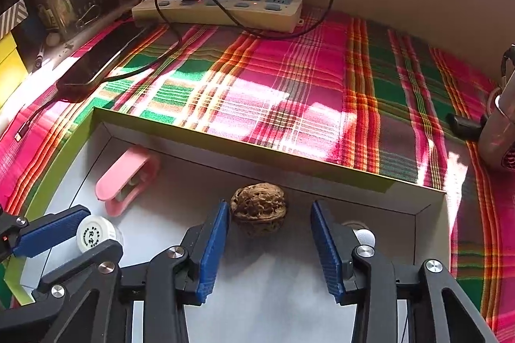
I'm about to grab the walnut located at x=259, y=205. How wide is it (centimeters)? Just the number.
2.8
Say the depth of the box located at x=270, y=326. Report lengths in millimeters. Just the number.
99
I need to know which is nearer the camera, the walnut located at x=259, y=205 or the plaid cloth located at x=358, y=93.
walnut
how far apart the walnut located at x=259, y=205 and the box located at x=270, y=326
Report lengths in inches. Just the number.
2.6
